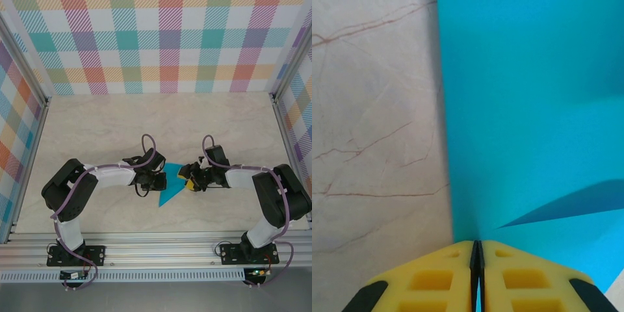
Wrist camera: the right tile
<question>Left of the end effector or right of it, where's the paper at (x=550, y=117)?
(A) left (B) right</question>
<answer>(B)</answer>
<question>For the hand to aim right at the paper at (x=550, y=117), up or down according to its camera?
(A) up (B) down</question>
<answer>(A)</answer>
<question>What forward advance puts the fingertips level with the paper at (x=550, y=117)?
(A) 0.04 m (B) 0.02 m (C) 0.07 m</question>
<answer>(B)</answer>
